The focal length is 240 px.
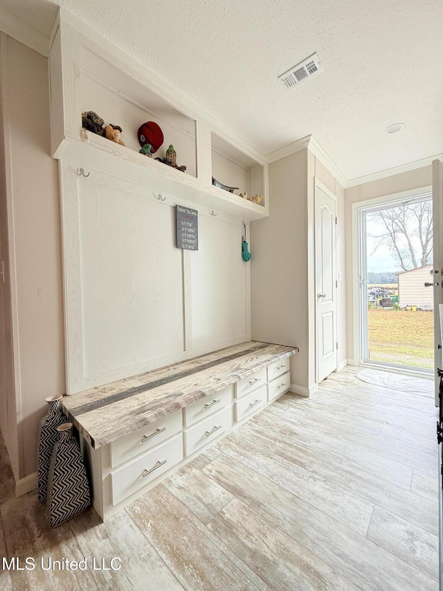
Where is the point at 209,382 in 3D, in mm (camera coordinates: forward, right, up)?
(1666, -84, -604)

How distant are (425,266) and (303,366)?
205cm

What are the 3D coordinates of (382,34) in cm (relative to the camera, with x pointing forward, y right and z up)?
(141, 94, 153)

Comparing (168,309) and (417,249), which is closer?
(168,309)

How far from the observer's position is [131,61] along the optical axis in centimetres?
154

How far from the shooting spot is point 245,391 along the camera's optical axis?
2006 mm

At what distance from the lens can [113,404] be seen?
138 centimetres

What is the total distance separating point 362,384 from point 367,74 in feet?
9.39

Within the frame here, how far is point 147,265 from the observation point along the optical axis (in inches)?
74.8

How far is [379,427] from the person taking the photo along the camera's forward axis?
76.3 inches

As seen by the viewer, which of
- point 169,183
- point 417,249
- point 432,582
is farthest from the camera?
point 417,249

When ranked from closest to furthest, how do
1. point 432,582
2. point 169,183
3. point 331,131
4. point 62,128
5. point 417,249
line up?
point 432,582 → point 62,128 → point 169,183 → point 331,131 → point 417,249

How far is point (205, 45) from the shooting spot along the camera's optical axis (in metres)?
1.46

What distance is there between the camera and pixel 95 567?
0.98 m

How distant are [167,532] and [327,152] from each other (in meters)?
3.43

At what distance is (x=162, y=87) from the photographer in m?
1.72

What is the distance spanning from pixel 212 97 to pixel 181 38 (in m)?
0.49

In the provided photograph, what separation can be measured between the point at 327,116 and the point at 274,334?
2133mm

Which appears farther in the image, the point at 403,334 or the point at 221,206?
the point at 403,334

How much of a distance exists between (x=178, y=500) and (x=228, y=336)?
1534 millimetres

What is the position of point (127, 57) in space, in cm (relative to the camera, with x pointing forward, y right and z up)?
(151, -59, 150)

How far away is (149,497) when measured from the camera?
1.32 meters

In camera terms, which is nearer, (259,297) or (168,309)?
(168,309)
